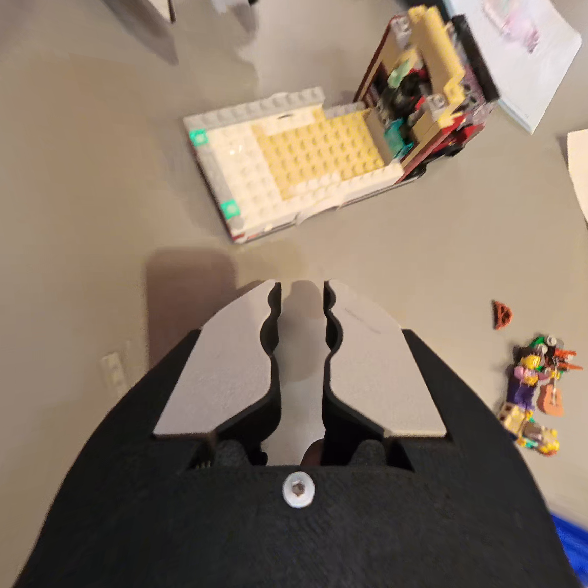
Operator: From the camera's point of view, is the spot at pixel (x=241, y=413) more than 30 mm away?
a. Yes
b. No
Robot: a. Yes
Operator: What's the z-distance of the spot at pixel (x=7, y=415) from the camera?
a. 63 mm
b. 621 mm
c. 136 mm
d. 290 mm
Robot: c. 136 mm
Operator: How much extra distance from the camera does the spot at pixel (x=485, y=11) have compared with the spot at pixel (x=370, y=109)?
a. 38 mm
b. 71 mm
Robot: a. 38 mm
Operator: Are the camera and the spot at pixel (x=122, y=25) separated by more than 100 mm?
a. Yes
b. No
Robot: a. Yes
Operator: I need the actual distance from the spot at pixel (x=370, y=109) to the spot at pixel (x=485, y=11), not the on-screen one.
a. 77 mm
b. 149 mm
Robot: b. 149 mm
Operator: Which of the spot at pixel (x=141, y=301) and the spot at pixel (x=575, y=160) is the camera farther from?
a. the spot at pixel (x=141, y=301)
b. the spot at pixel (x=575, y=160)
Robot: b. the spot at pixel (x=575, y=160)
